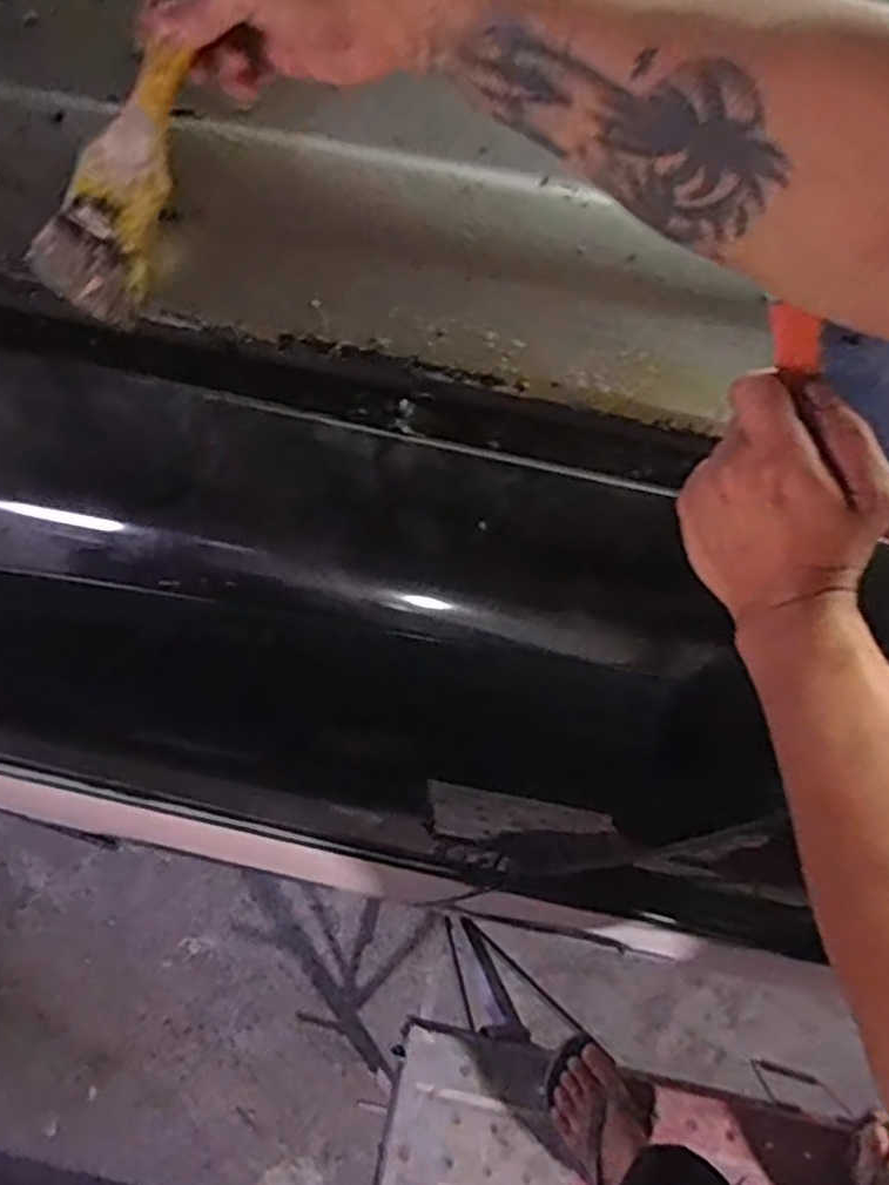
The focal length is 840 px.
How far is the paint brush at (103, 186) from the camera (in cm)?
44.7
